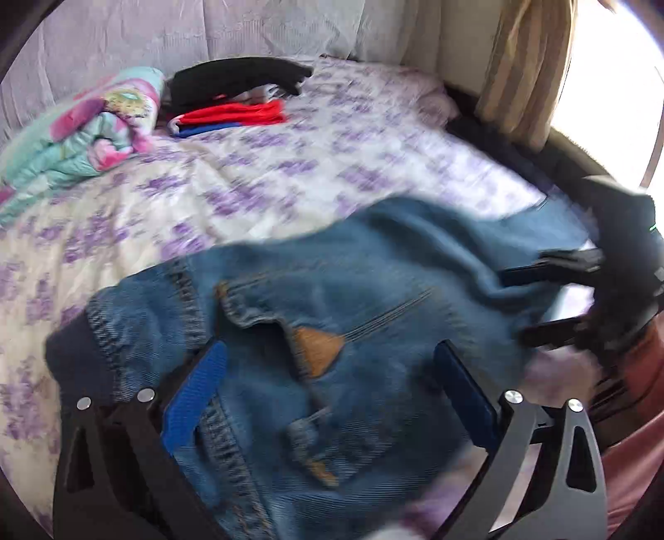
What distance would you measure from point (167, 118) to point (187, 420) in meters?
0.490

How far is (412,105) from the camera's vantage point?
2.150ft

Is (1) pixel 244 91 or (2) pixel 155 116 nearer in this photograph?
(2) pixel 155 116

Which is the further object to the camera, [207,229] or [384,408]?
[207,229]

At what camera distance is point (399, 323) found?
0.124 metres

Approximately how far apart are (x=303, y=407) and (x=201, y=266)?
0.082 m

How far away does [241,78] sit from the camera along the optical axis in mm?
349

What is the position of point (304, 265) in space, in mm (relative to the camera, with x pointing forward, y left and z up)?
(138, 13, 4)

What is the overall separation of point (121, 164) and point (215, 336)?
306 mm

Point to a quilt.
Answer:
(83, 141)

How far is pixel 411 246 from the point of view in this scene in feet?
0.572

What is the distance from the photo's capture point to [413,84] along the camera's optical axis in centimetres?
65.3

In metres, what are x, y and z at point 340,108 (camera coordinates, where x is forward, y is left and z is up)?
(0.516, -0.025, 0.391)

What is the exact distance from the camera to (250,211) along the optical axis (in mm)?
212

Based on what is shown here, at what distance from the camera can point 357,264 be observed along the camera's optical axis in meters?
0.150

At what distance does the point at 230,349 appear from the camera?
0.098 metres

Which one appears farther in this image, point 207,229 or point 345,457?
point 207,229

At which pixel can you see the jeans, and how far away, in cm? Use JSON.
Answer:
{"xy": [374, 299], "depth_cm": 13.1}

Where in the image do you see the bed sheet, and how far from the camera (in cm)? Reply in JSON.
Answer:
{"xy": [266, 182], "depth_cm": 24.9}
